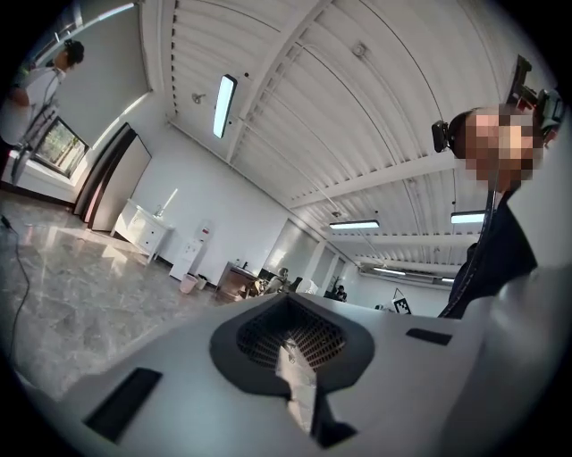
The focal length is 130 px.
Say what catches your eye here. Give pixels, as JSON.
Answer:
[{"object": "cabinet", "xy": [142, 228]}]

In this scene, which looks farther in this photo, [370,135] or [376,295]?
[376,295]

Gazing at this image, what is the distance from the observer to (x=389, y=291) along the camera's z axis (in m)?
4.165

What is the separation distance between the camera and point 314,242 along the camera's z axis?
4719mm

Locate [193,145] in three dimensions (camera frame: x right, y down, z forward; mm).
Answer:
(-2305, -2044, 2711)

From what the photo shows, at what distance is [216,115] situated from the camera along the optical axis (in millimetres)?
1557

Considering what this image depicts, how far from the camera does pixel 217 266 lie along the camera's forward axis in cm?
294.6

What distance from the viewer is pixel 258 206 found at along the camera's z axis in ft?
11.640

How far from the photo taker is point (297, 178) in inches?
110.41

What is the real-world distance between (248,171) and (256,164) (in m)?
0.389

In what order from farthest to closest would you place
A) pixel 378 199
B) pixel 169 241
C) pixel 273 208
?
1. pixel 273 208
2. pixel 169 241
3. pixel 378 199

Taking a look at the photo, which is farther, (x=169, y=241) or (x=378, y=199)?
(x=169, y=241)

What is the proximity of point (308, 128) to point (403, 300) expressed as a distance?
2096 mm

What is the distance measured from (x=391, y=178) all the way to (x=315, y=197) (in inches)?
62.13

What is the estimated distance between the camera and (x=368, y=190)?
7.045ft

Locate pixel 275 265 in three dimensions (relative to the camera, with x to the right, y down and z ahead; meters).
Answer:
(-0.292, 1.129, 3.894)

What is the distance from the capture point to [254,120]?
1.858 m

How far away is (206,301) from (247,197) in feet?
8.309
